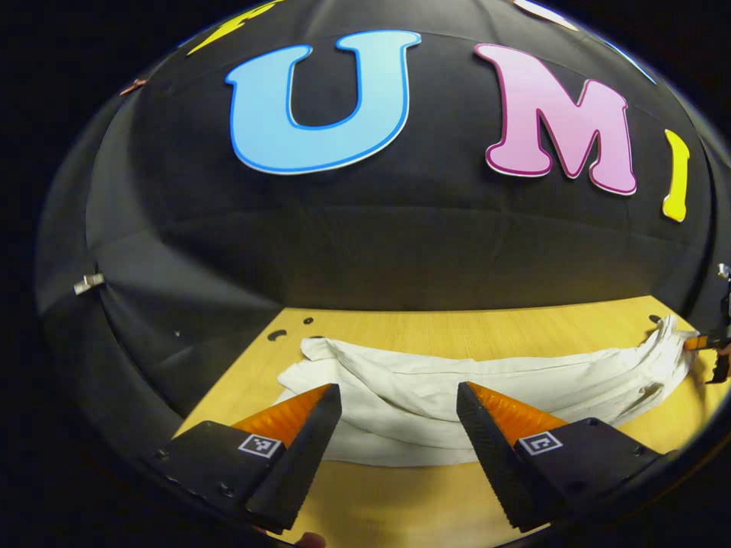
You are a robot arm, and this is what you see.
The surface at column 588, row 346 vs the surface at column 468, row 111, which is nearer the lens? Answer in a sentence.
Answer:
Pretty sure it's the surface at column 468, row 111.
Give the depth of the surface at column 560, row 135 relative to the camera. A rough figure will do. Tell me briefly.
Answer:
About 8 in from the camera.
What is the direct line distance between the surface at column 468, row 111 and the surface at column 560, row 135? A rough figure will do. Tell me briefly.
Answer:
Looks like 6 in.
The surface at column 401, row 393 is it farther from camera than the surface at column 541, row 328?
Answer:
no
i need the depth for the surface at column 542, row 333
A rough figure will do. Tell me briefly.
Answer:
Around 14 in.
Are the camera and the surface at column 266, row 243 more than 30 in apart?
Answer:
no
